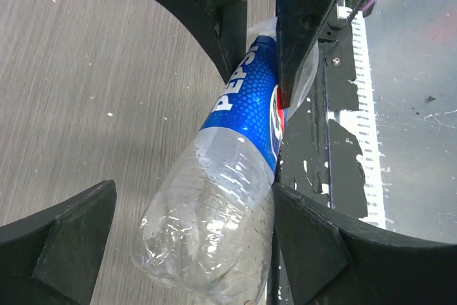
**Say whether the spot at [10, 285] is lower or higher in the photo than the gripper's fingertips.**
In the photo, the spot at [10, 285] appears lower than the gripper's fingertips.

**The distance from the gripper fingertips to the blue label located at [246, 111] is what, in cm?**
My estimate: 5.0 cm.

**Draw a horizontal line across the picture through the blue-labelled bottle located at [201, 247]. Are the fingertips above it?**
Yes.

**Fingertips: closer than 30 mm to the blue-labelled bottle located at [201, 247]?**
no

